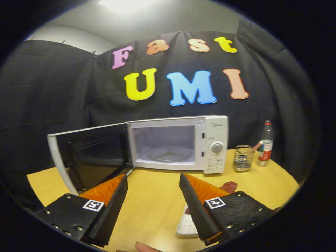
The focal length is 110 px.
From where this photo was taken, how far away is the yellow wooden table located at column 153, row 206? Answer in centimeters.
22.1
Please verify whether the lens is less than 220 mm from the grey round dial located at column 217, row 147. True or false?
False
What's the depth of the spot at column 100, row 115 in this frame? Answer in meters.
0.935
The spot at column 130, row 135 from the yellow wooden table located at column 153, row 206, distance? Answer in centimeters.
30.4
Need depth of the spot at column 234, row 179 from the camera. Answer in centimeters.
29.8
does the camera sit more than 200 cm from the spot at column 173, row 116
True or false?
False
